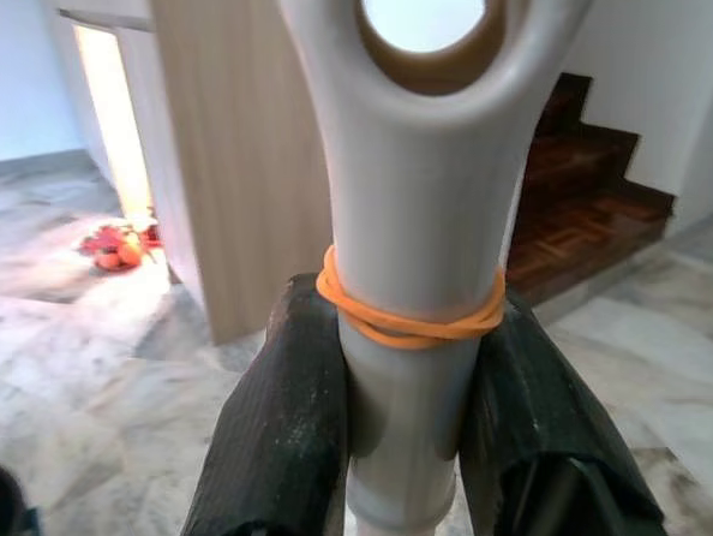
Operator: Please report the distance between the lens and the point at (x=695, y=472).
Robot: 40.4 inches.
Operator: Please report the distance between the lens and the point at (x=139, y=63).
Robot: 45.9 inches.
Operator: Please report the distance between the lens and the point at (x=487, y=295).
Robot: 2.4 inches.
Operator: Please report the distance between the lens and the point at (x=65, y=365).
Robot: 52.4 inches.
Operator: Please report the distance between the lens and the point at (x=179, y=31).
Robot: 38.2 inches.
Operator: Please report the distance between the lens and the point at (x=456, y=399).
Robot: 2.9 inches.
